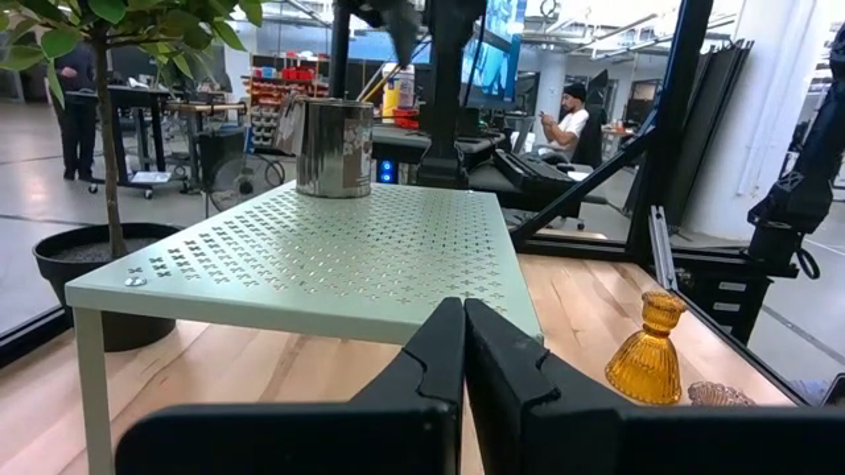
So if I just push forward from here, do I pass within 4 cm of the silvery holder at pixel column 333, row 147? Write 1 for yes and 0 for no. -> 0
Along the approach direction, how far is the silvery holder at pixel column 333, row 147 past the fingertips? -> 0.269 m
